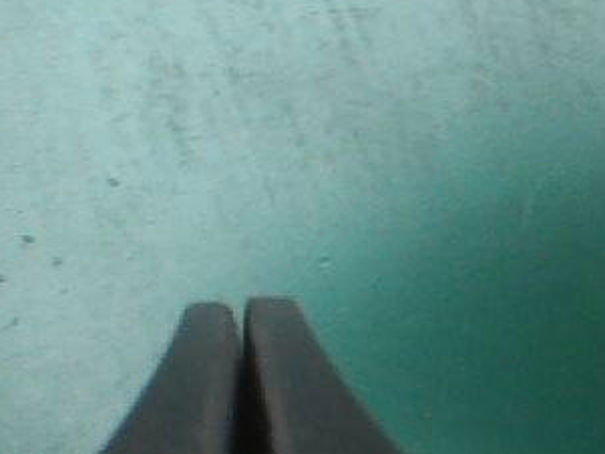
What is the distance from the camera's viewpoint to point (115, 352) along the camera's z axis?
0.915ft

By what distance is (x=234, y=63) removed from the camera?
31.5cm

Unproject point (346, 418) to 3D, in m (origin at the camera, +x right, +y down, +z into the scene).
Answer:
(0.004, 0.017, 0.091)

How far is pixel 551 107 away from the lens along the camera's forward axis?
1.135 ft

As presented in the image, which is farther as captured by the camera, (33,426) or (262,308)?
(33,426)

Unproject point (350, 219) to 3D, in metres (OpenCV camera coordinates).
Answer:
(0.015, -0.002, 0.313)

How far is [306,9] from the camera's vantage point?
32.9 centimetres

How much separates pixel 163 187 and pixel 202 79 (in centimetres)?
3.9

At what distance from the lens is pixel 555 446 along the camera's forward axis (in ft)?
1.031

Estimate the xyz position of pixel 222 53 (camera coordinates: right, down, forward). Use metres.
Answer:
(-0.026, -0.056, 0.314)

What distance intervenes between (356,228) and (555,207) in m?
0.071

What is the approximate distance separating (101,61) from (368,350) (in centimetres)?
11.9

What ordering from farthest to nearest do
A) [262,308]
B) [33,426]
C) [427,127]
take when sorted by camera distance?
[427,127]
[33,426]
[262,308]

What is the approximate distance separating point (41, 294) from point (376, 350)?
3.93 inches

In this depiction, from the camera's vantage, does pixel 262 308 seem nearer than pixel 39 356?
Yes

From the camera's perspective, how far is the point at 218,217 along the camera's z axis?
0.982 ft

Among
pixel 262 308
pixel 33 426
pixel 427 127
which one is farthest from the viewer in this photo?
pixel 427 127

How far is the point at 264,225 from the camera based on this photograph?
30.3 centimetres

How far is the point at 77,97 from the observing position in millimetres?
295

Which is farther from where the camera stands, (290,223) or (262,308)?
(290,223)

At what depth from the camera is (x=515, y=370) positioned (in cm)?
31.7

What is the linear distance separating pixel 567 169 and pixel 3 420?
198 millimetres

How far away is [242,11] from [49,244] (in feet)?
0.330
